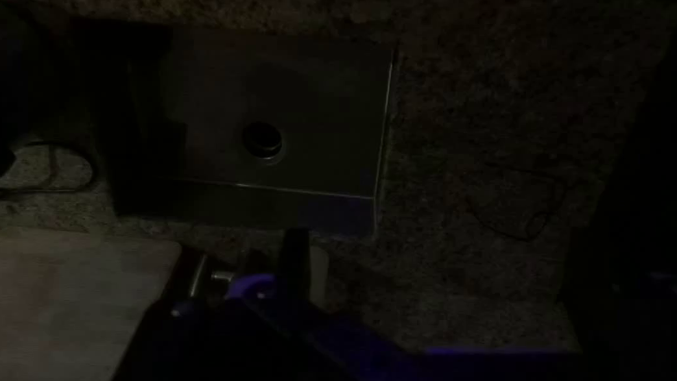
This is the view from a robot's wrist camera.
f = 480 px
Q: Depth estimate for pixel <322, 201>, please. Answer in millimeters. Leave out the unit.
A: 1049
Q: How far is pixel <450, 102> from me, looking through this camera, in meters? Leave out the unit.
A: 0.78
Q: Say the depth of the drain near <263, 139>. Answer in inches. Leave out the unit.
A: 41
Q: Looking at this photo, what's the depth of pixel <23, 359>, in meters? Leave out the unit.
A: 0.77
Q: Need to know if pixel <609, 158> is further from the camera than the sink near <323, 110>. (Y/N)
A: N
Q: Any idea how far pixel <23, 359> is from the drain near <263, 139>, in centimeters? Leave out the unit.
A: 57
